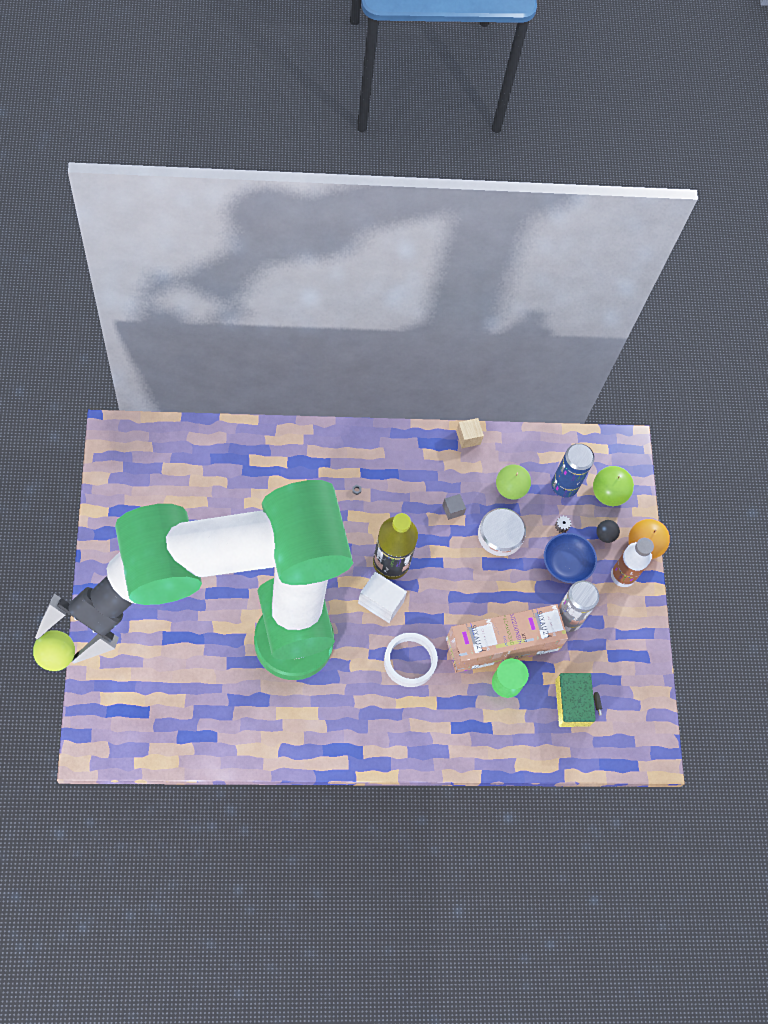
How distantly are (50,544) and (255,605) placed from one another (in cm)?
97.4

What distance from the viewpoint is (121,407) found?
9.994 ft

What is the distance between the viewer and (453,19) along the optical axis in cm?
329.5

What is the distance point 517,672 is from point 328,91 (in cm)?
208.8

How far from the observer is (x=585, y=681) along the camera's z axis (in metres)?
2.311

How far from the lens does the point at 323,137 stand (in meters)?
3.667

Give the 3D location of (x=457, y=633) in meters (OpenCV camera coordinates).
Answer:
(0.127, 0.210, 2.292)

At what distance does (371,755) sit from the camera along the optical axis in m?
2.271

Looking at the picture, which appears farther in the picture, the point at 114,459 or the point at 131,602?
the point at 114,459

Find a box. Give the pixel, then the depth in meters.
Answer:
(506, 638), 2.296 meters

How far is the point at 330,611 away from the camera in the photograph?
7.754 ft

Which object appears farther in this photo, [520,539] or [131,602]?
[520,539]

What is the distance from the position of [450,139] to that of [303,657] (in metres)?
1.941

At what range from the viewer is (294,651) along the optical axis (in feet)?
7.153

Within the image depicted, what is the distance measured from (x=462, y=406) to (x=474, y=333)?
0.332 m

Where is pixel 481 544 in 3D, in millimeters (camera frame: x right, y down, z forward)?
(179, 60, 2431)

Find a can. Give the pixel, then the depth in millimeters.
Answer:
(501, 532), 2413 millimeters

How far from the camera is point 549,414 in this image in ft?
10.183
